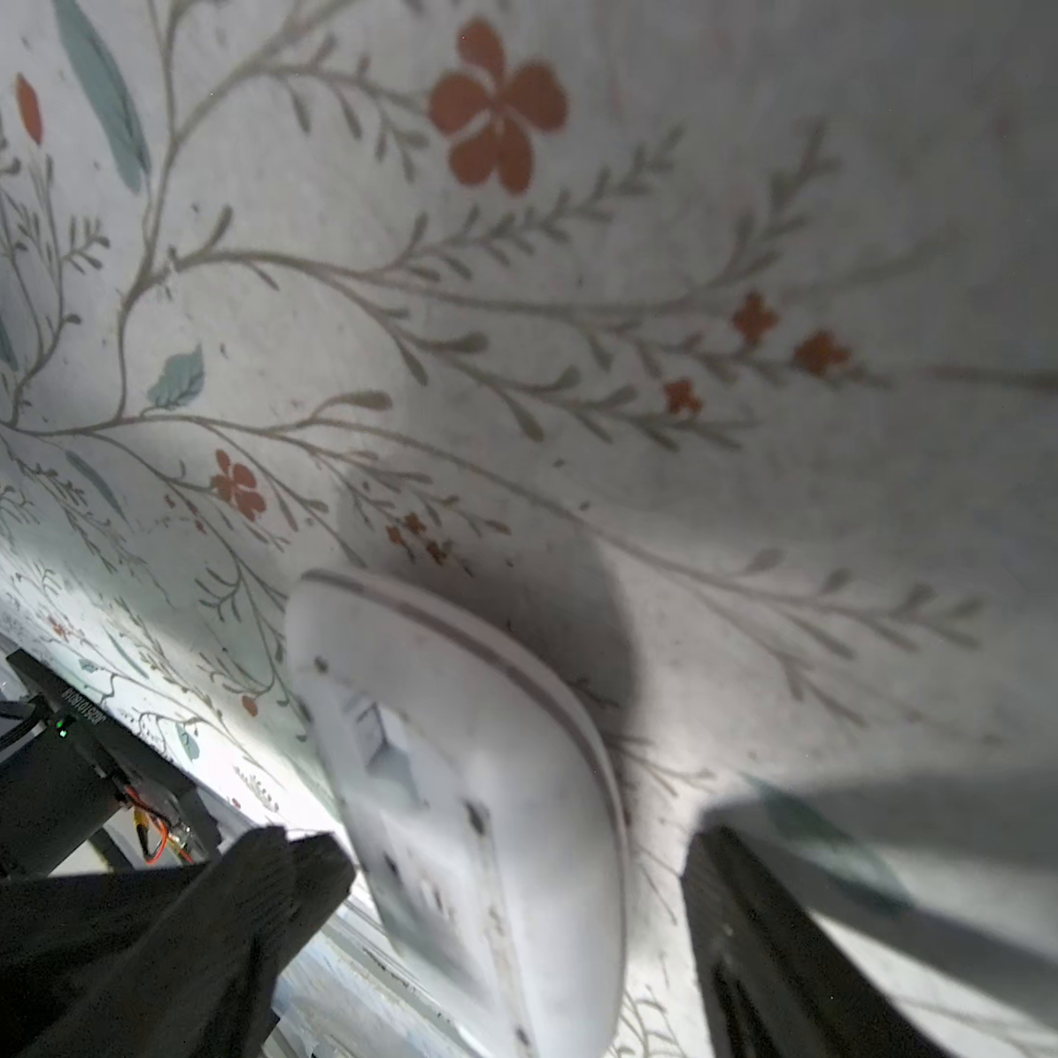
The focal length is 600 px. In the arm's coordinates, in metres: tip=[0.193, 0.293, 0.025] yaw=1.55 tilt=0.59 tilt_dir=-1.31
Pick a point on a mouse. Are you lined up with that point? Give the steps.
Mouse: pixel (498, 809)
Spot straight below the gripper: (497, 859)
Error right in the picture ≈ 0.001 m
Error up in the picture ≈ 0.016 m
Picture right, in the arm's axes = (cos(yaw), sin(yaw)) = (cos(1.55), sin(1.55)) = (0.021, 1.000)
Picture up, in the arm's axes = (-sin(yaw), cos(yaw)) = (-1.000, 0.021)
Move = error right × picture right + error up × picture up = 0.001 × (0.021, 1.000) + 0.016 × (-1.000, 0.021) = (-0.016, 0.001) m
New position = tip + move = (0.193, 0.293) + (-0.016, 0.001) = (0.177, 0.294) m
Length of the move = √((-0.016)² + 0.001²) = 0.016 m
Lined up (within 0.02 m)? 0.016 < 0.02, so yes
